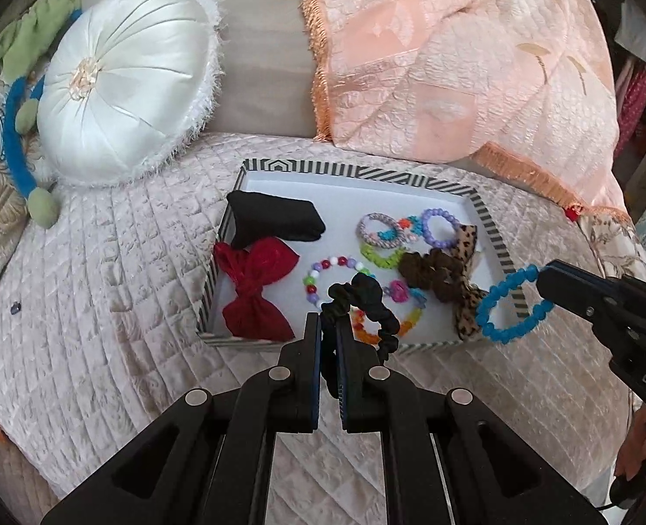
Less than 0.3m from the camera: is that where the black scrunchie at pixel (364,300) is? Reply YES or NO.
YES

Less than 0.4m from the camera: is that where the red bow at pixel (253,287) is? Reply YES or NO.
YES

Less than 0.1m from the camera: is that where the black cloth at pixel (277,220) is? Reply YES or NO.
NO

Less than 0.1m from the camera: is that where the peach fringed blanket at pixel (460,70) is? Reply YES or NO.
NO

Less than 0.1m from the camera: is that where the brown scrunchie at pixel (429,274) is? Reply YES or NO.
NO

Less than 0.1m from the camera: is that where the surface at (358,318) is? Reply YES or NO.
NO

